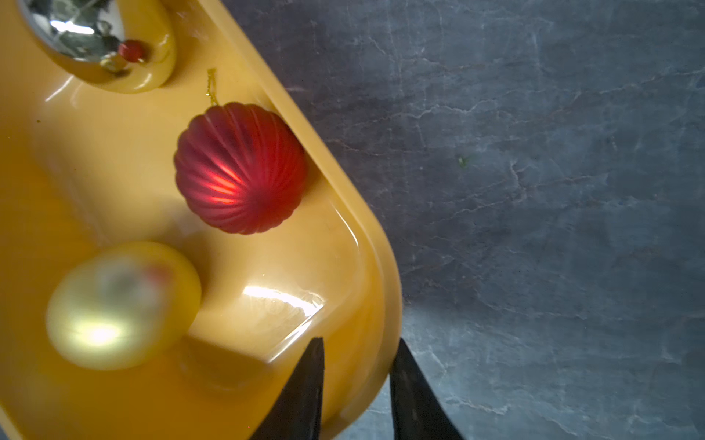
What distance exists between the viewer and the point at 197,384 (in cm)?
14.5

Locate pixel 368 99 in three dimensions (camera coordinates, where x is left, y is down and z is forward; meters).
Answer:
(-0.008, -0.063, 0.146)

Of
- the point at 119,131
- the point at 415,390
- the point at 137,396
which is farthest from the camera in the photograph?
the point at 119,131

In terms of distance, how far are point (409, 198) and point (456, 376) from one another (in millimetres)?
101

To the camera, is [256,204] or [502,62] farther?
[502,62]

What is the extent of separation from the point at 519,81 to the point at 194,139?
0.17 meters

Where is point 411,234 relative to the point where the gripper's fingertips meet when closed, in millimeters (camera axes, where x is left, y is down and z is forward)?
(-33, -40, 49)

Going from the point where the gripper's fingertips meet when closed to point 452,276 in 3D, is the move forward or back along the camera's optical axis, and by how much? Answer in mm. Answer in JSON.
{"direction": "forward", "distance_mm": 48}

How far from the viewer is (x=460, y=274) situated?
14.2 centimetres

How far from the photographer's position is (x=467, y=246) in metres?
0.14

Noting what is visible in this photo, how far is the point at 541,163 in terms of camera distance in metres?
0.14

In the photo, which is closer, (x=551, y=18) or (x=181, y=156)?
(x=181, y=156)

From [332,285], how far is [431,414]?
0.290 ft

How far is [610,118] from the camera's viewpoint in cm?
13.4

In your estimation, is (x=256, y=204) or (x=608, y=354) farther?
(x=608, y=354)

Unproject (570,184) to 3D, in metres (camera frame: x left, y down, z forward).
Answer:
(-0.119, -0.015, 0.136)

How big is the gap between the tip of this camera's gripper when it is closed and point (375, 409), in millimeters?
80

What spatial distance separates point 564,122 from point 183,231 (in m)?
0.23

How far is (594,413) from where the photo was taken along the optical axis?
0.14 m

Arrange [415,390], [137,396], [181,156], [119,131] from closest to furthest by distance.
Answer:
1. [415,390]
2. [181,156]
3. [137,396]
4. [119,131]

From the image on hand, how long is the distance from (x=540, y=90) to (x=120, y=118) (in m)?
0.24

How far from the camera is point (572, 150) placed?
5.35 inches

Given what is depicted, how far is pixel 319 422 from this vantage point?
0.249ft

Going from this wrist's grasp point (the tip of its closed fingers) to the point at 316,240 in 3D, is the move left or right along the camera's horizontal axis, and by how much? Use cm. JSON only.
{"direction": "left", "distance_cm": 2.3}

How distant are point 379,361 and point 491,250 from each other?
0.10 metres

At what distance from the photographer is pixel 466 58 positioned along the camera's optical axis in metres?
0.14

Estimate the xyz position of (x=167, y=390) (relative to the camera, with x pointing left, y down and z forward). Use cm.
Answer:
(10.3, 9.1, 13.6)
